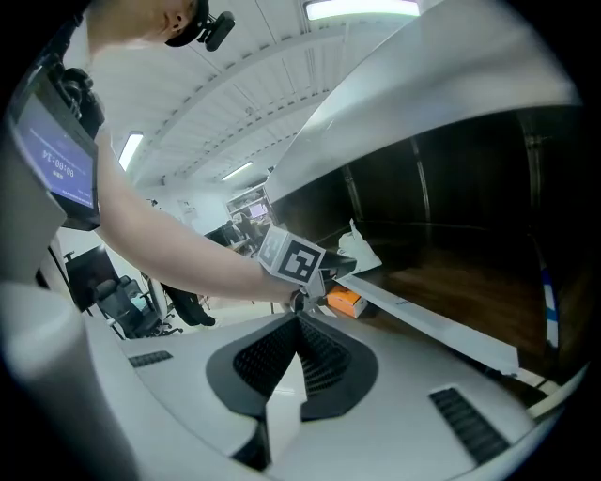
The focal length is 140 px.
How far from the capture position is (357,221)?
707 mm

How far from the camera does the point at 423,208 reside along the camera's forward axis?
1.283 ft

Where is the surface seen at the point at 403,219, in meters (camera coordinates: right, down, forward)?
(0.402, -0.081, 0.480)

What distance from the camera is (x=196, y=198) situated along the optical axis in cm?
316.2

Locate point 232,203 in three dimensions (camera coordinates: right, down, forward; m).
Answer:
(-1.965, -1.063, 3.791)

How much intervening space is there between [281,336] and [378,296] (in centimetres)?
21.8

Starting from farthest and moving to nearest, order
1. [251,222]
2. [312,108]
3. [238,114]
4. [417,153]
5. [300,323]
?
1. [251,222]
2. [312,108]
3. [238,114]
4. [417,153]
5. [300,323]

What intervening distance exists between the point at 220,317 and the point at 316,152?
2.20 metres

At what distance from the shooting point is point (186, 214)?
288.6 cm

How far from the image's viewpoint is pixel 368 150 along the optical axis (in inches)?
4.42

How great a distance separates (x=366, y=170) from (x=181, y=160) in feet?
11.63

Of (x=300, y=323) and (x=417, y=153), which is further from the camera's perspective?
(x=417, y=153)

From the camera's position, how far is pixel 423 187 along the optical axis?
362 millimetres

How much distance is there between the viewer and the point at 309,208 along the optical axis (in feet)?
1.98

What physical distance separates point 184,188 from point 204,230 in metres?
1.21

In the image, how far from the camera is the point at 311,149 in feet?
0.59

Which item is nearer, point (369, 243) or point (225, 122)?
point (369, 243)

